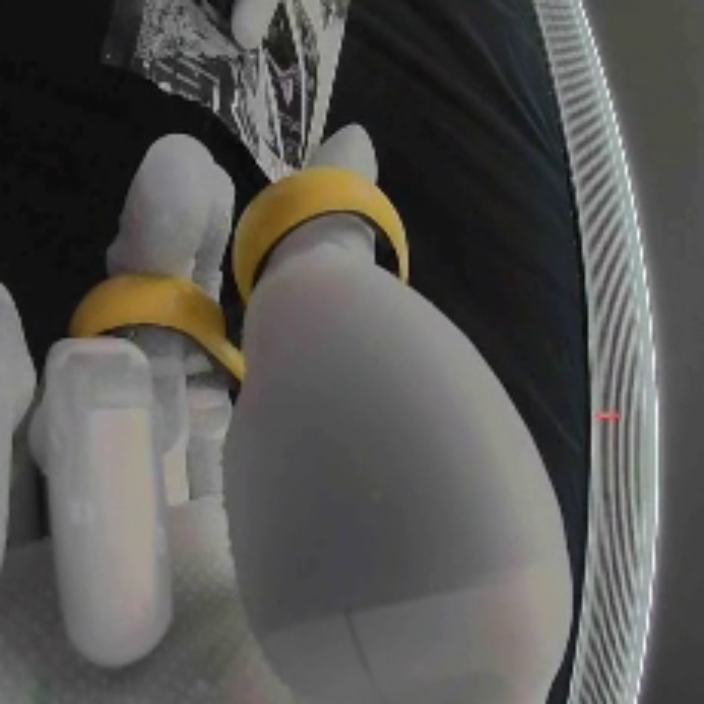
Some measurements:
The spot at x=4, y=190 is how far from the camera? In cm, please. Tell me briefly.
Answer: Looks like 45.2 centimetres.
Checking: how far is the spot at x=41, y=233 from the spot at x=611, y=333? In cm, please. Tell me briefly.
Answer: Straight line: 157.5 centimetres.
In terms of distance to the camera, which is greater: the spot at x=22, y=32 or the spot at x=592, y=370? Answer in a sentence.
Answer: The more distant is the spot at x=592, y=370.
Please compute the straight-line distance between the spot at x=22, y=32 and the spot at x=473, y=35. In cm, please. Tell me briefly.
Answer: About 127.8 centimetres.
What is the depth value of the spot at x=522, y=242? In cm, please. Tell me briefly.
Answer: About 118.3 centimetres from the camera.
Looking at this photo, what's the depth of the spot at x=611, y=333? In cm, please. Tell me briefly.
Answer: Estimated at 129.0 centimetres.
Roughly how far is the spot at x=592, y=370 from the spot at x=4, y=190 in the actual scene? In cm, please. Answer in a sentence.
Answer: They're about 163.1 centimetres apart.
